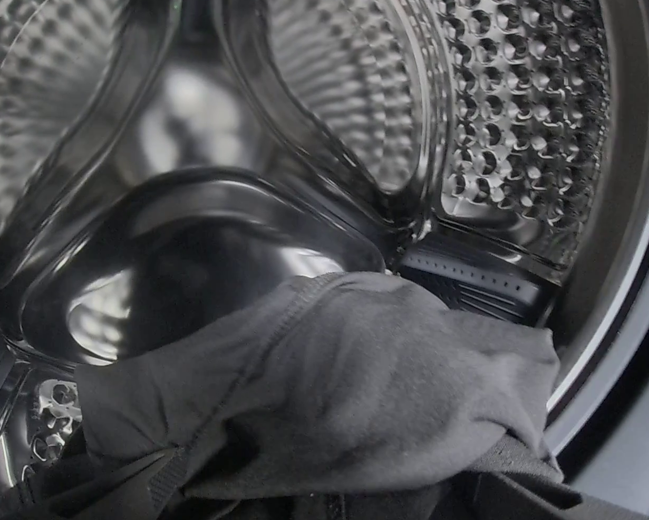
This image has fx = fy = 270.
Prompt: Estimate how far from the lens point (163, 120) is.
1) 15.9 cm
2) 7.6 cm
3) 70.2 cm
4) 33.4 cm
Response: 1)

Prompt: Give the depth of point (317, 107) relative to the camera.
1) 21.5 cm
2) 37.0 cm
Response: 1)

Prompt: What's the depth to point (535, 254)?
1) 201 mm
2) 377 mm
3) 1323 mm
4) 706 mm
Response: 1)

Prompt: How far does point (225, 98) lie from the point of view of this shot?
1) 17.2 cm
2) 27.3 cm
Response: 1)

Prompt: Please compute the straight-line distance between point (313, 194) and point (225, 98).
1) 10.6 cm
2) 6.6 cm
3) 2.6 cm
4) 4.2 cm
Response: 1)

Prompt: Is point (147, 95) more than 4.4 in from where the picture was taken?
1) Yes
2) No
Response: 1)

